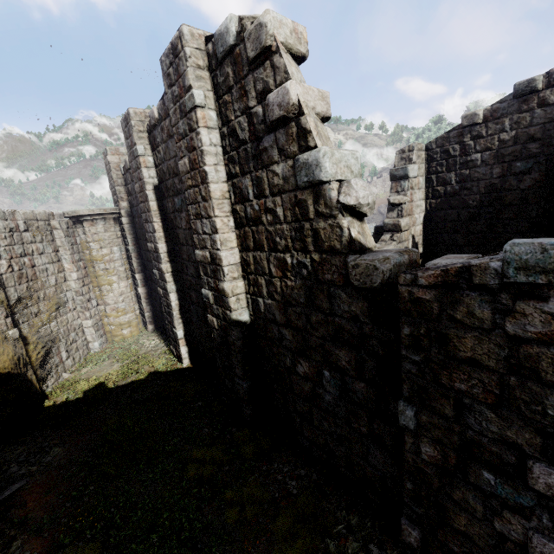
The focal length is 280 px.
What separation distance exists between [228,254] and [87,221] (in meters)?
9.78

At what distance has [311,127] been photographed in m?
3.72

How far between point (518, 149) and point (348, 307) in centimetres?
972

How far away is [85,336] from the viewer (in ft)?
40.2

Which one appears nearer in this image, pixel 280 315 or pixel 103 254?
pixel 280 315

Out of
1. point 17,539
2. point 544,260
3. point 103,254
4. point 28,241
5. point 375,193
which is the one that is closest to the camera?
point 544,260

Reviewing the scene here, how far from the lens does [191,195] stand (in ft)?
20.0

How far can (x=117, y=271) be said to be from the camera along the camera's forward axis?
13.0m

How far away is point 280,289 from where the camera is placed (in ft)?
16.5

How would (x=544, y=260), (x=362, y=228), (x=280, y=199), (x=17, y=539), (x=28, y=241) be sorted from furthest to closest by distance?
(x=28, y=241), (x=17, y=539), (x=280, y=199), (x=362, y=228), (x=544, y=260)

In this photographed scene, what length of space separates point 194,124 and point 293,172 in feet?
8.39

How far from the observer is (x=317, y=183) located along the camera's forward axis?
3809 millimetres

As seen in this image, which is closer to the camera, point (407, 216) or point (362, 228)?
point (362, 228)

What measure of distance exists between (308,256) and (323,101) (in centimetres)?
228

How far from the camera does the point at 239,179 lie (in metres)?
5.25

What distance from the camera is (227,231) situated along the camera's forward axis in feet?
18.6

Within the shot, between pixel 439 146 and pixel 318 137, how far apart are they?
31.2 ft

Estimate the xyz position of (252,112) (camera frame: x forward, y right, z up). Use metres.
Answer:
(4.54, -0.40, 2.69)

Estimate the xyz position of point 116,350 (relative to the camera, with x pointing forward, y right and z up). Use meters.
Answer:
(12.23, -7.09, -3.23)

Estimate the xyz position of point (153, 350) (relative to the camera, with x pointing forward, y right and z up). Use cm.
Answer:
(1170, -521, -309)

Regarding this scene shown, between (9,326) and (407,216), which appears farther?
(407,216)

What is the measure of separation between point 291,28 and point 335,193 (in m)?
2.60

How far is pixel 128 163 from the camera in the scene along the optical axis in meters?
11.1
